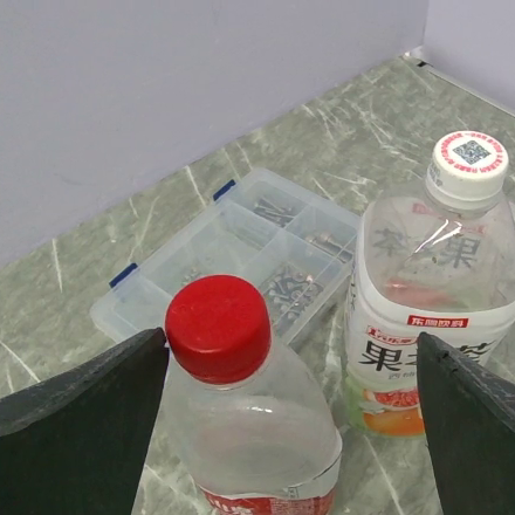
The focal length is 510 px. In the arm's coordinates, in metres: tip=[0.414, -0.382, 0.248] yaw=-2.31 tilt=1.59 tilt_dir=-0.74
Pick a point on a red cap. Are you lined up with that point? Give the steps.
Red cap: pixel (218, 324)
Where the gripper would land if lowered vertically: (296, 423)
Offset right in the image ~ -0.022 m
Offset up in the image ~ 0.003 m
Image right, in the arm's axes = (cos(yaw), sin(yaw)) = (cos(-2.31), sin(-2.31)) = (-0.674, -0.739)
Image up, in the arm's axes = (-sin(yaw), cos(yaw)) = (0.739, -0.674)
Move = offset right * image right + offset up * image up = -0.022 * (-0.674, -0.739) + 0.003 * (0.739, -0.674) = (0.017, 0.014) m
New position = tip + move = (0.414, -0.382) + (0.017, 0.014) = (0.431, -0.368) m
Distance to move = sqrt(0.017**2 + 0.014**2) = 0.022 m
Lined up (within 0.02 m)? 0.022 >= 0.02, so no
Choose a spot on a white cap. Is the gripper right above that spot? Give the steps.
White cap: pixel (466, 176)
Where the gripper would land if lowered vertically: (296, 423)
Offset right in the image ~ 0.064 m
Offset up in the image ~ 0.072 m
Image right, in the arm's axes = (cos(yaw), sin(yaw)) = (cos(-2.31), sin(-2.31)) = (-0.674, -0.739)
Image up, in the arm's axes = (-sin(yaw), cos(yaw)) = (0.739, -0.674)
Move = offset right * image right + offset up * image up = 0.064 * (-0.674, -0.739) + 0.072 * (0.739, -0.674) = (0.010, -0.096) m
New position = tip + move = (0.414, -0.382) + (0.010, -0.096) = (0.424, -0.478) m
Distance to move = sqrt(0.010**2 + (-0.096)**2) = 0.097 m
Lined up (within 0.02 m)? 0.097 >= 0.02, so no
